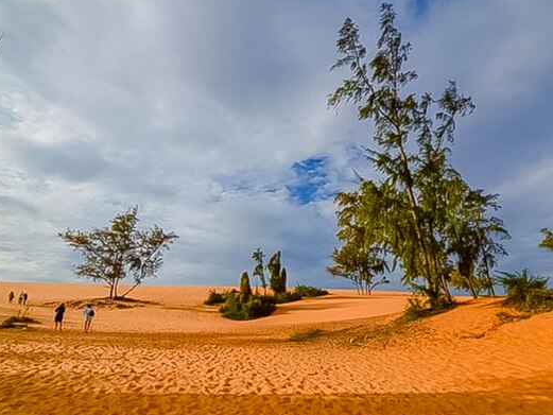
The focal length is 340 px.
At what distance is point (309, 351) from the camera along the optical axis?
14.0 meters

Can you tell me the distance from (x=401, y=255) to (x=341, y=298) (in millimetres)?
22786

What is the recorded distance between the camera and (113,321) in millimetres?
27051

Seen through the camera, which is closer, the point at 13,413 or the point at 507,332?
the point at 13,413

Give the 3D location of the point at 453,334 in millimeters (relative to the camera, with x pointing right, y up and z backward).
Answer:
(7283, -5242, -13460)

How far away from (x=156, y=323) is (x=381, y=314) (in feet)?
56.9

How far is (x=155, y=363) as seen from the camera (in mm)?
11729

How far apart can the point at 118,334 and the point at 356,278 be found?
40911 mm

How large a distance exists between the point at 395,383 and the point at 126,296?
169ft

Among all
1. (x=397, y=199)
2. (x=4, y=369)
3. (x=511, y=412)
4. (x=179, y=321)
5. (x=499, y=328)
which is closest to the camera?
(x=511, y=412)

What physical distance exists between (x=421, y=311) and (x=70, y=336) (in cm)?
1837

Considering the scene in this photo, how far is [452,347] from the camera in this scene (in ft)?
40.4

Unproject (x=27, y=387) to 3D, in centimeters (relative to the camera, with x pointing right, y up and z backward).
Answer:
(-625, -455, -875)

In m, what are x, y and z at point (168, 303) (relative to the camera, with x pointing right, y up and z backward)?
(-13.63, -12.16, -43.30)

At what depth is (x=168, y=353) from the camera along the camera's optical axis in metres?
13.6

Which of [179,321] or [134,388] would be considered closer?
[134,388]

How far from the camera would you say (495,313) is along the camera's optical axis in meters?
14.3

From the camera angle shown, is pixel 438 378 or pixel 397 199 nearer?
pixel 438 378

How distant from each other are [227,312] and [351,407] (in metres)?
24.8

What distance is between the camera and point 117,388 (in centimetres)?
871

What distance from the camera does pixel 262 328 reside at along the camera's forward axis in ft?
77.3

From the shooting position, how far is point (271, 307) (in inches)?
1273

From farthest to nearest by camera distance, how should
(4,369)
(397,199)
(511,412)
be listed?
(397,199) → (4,369) → (511,412)
